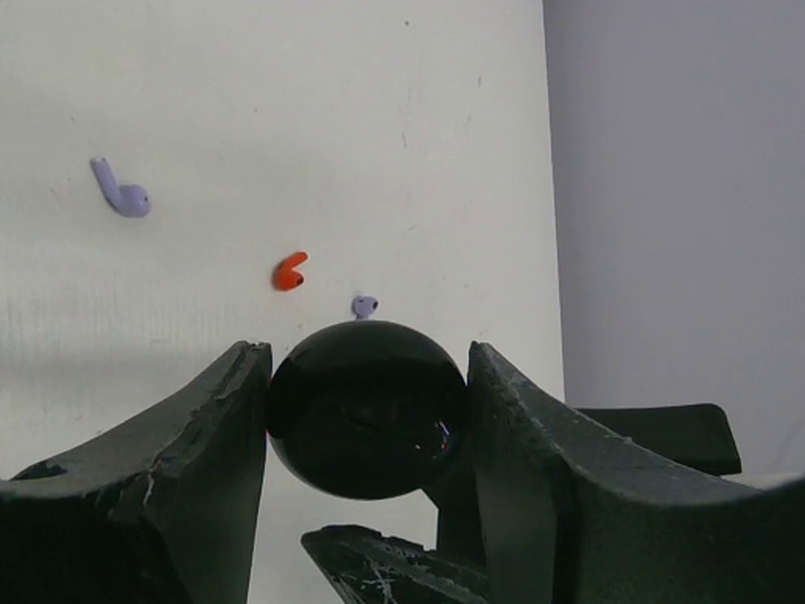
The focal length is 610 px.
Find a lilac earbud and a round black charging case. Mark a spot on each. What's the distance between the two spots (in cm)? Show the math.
Lilac earbud: pixel (122, 190), depth ≈ 28.6 cm
Round black charging case: pixel (366, 410), depth ≈ 14.0 cm
Gap across the image ≈ 13.7 cm
Depth gap = 28.6 − 14.0 = 14.6 cm
Distance = √(gap across the image² + depth gap²) = √(13.7² + 14.6²) = 20.0 cm
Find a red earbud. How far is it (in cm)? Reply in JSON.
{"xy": [288, 270], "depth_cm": 36.3}
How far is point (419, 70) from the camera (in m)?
0.497
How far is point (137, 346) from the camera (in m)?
0.291
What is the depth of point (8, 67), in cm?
25.3
